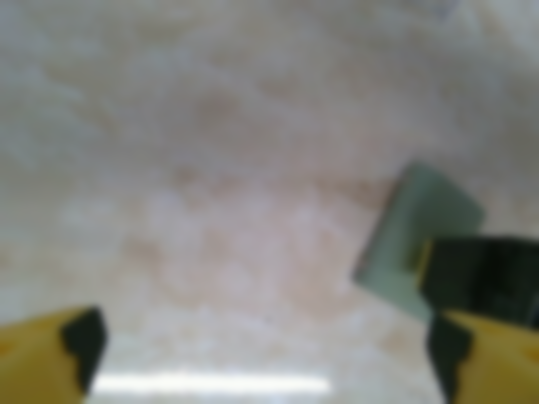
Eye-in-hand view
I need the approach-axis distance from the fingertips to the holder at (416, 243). 14cm
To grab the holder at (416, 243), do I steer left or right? right
